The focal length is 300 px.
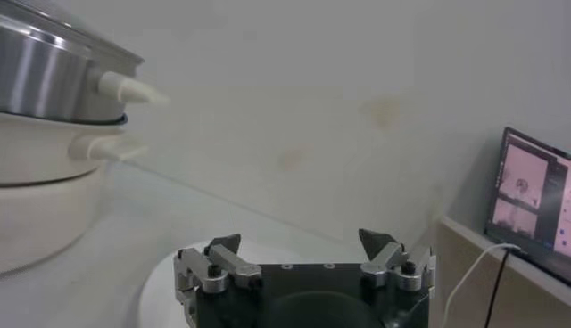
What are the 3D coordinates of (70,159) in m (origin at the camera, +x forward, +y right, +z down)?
(0.255, -0.191, -0.009)

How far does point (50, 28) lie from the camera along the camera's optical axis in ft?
0.683

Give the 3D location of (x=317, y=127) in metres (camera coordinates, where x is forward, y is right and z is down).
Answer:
(0.659, 0.066, -0.093)

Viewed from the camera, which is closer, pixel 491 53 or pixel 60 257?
pixel 60 257

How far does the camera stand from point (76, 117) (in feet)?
0.808

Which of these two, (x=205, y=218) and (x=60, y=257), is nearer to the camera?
(x=60, y=257)

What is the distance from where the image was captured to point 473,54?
66.1cm

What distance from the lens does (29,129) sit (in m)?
0.216

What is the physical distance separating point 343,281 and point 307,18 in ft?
1.978

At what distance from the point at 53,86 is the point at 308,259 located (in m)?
0.444

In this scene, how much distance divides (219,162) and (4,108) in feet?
1.487

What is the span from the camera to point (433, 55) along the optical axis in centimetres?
65.3

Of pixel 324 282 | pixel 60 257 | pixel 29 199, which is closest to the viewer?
pixel 324 282

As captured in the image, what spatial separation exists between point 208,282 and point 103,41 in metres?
0.228

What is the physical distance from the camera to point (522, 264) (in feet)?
1.607

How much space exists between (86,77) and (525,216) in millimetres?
826

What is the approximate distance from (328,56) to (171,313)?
558 millimetres

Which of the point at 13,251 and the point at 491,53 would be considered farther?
the point at 491,53

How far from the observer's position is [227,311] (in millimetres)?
128

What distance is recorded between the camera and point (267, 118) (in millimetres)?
648

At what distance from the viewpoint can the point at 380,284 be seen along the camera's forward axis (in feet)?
0.488

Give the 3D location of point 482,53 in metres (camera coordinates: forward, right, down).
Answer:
(0.662, 0.443, -0.263)

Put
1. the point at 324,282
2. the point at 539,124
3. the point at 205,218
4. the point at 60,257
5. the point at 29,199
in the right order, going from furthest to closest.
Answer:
the point at 539,124 → the point at 205,218 → the point at 60,257 → the point at 29,199 → the point at 324,282
